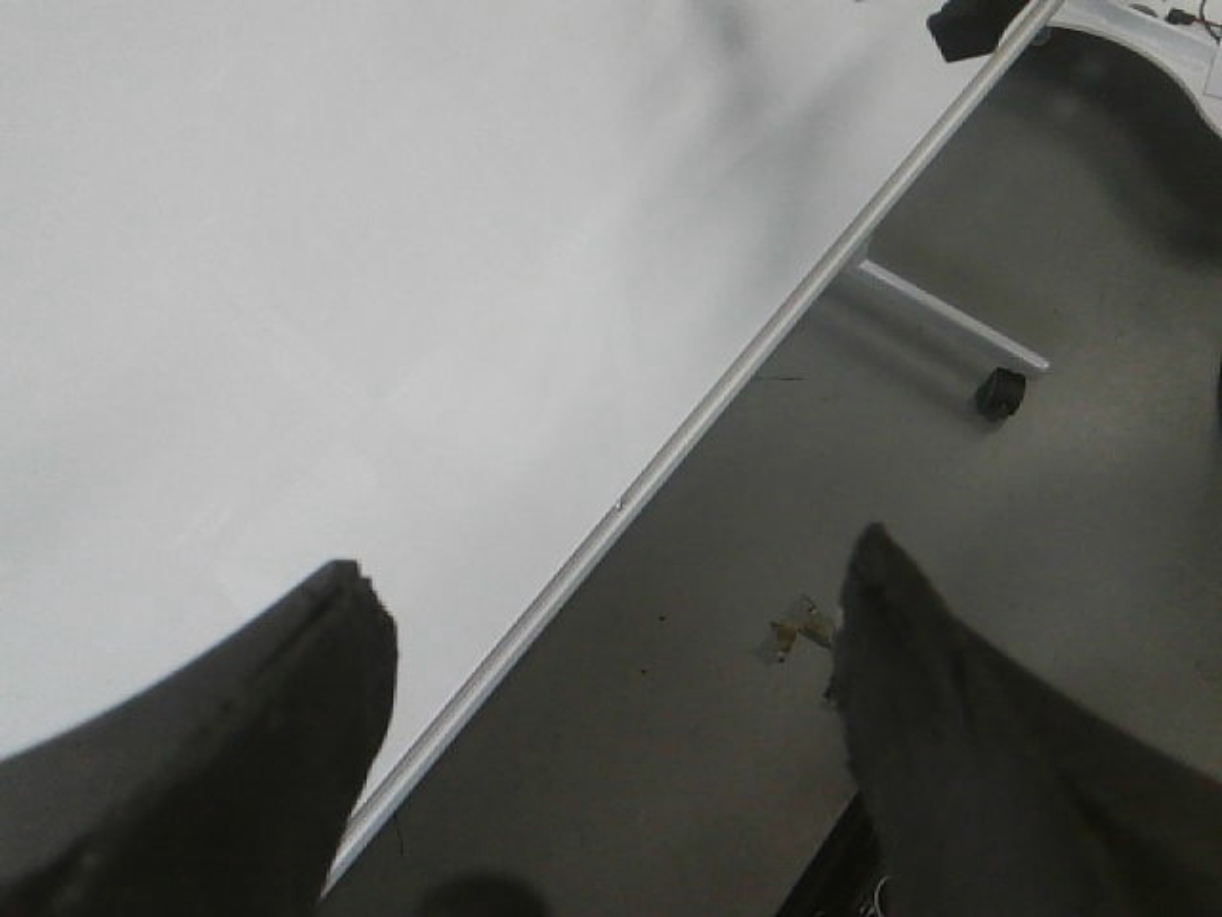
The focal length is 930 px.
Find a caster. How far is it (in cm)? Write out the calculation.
Location: (997, 396)
Endpoints: (987, 420), (1011, 372)
Apparent size = sqrt((1011 - 987)^2 + (420 - 372)^2) = 54 px
Actual size ≈ 7.2 cm
Depth = focal length * actual size / apparent size = 930 * 7.2 / 54 = 124.0 cm
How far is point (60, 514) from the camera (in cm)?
32.5
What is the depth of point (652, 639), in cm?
116.3
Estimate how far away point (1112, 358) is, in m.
1.311
